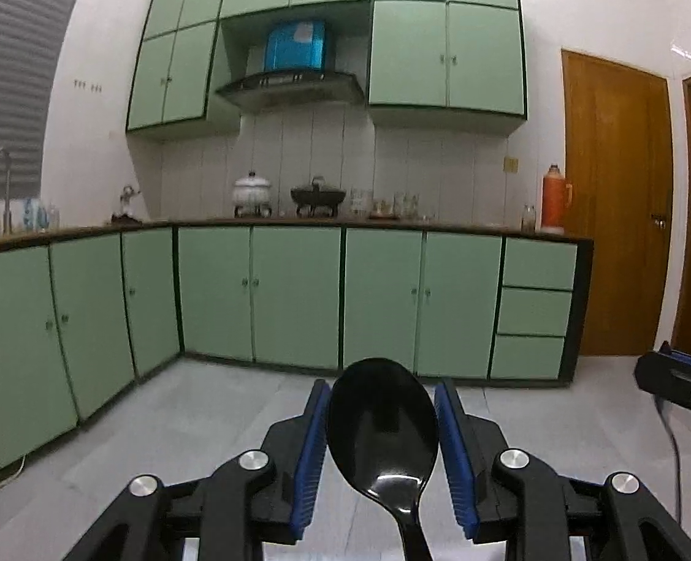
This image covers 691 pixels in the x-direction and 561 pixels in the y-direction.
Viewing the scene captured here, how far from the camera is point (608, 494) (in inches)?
2.14

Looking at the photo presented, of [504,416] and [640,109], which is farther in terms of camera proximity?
[640,109]

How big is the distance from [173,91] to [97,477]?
79.60 inches

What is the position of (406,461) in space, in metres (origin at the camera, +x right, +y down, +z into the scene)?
(0.018, 0.054, 0.103)

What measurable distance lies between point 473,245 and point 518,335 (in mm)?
492

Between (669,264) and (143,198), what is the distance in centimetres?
367.3

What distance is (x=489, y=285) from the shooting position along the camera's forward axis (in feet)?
5.392

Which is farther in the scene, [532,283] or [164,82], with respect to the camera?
[164,82]

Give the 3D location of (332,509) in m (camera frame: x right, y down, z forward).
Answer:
(-0.055, 0.676, 0.964)

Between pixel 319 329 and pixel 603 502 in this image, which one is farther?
pixel 319 329

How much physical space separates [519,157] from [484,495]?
7.637 ft

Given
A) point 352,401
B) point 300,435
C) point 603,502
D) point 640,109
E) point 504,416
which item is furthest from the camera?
point 640,109

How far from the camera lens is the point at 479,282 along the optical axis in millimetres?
1650

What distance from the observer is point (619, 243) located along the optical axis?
6.415ft

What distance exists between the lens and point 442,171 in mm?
2112

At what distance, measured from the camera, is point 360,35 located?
2032mm

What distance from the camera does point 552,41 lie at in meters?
1.806

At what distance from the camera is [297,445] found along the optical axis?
0.087 metres

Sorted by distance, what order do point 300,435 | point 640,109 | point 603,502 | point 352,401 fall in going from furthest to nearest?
1. point 640,109
2. point 352,401
3. point 300,435
4. point 603,502

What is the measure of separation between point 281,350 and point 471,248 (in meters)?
1.067

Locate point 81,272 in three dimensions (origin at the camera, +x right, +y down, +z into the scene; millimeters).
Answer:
(-1058, -41, 1233)

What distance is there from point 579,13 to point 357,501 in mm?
3046

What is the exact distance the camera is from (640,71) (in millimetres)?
1688
